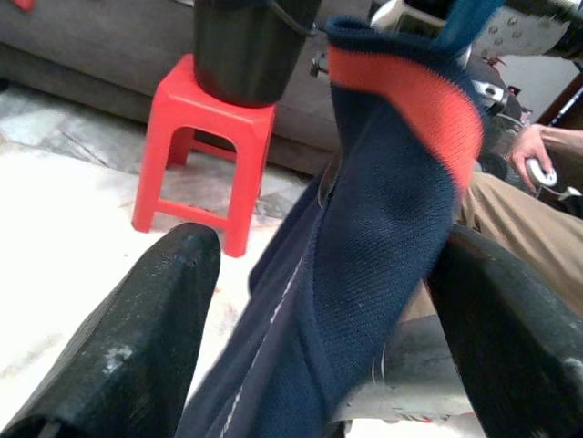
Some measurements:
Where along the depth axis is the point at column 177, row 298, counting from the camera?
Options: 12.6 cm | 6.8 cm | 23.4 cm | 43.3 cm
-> 6.8 cm
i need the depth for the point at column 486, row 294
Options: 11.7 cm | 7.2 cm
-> 7.2 cm
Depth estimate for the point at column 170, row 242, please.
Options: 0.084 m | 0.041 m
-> 0.084 m
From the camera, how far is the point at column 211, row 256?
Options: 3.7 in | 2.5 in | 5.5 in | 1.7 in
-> 3.7 in
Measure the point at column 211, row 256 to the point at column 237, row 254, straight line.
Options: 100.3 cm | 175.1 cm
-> 100.3 cm
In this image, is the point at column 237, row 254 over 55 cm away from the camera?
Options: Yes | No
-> Yes
